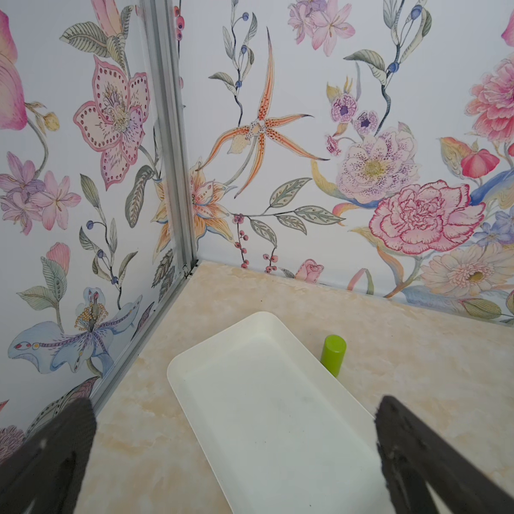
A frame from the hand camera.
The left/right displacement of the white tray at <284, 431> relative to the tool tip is 6.2 centimeters right.
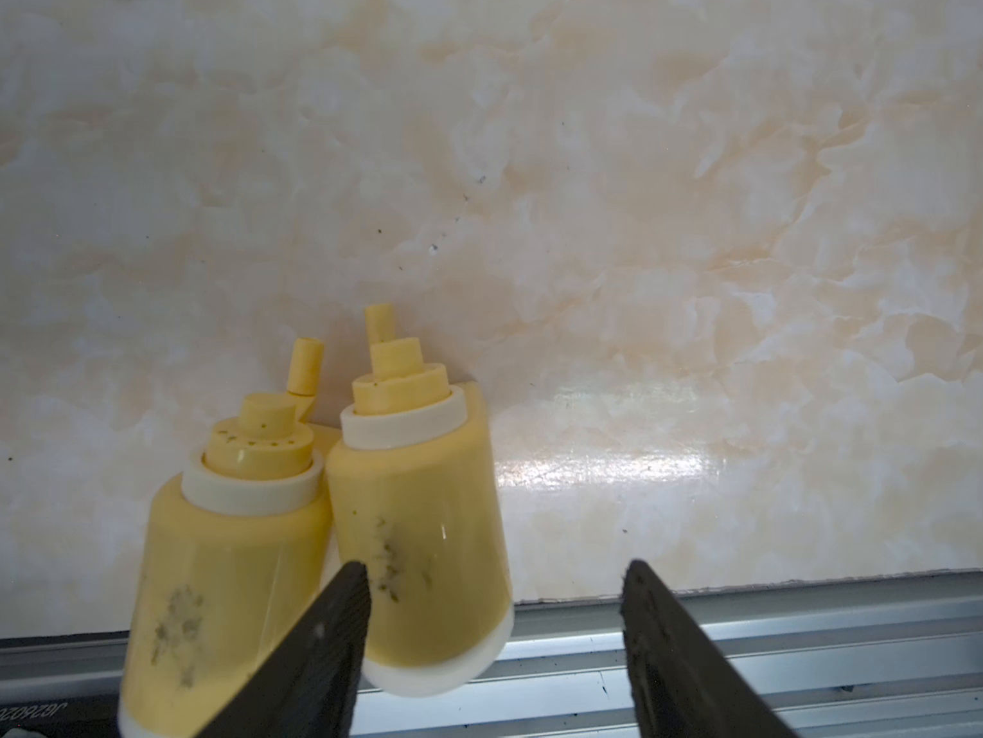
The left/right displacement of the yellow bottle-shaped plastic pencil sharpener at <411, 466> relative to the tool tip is 2.1 centimeters left.
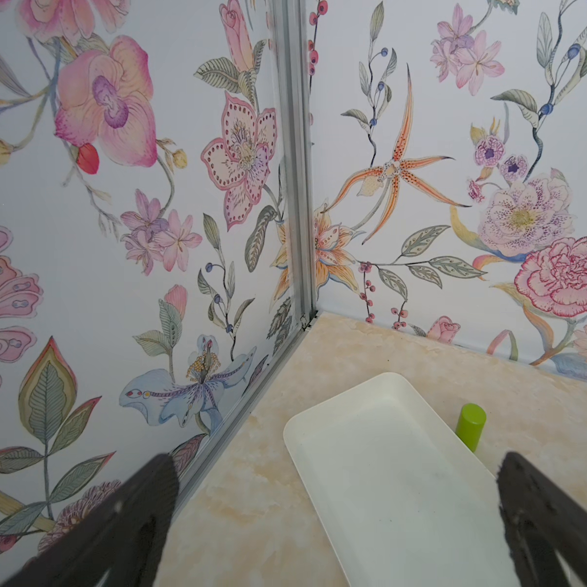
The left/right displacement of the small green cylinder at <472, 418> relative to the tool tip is 16.4 centimeters right.
